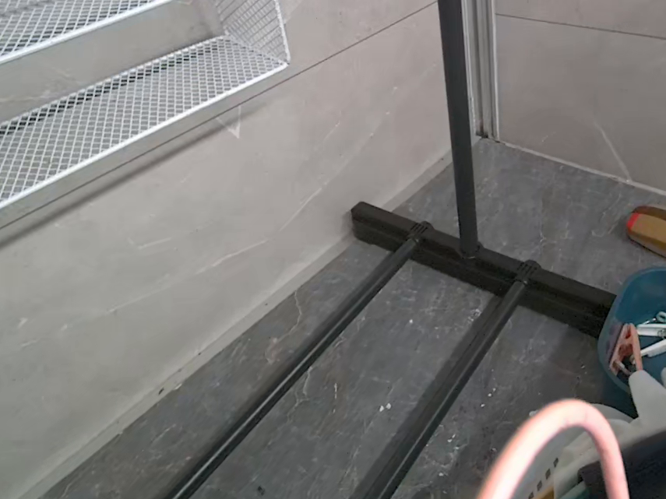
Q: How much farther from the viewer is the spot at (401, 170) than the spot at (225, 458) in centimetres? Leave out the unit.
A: 27.7
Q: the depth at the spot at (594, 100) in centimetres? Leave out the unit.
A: 75.0
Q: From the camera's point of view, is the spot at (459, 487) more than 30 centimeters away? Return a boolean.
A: true
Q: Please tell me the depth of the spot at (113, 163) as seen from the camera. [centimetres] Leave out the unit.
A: 55.2
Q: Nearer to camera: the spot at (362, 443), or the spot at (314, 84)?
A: spot at (362, 443)
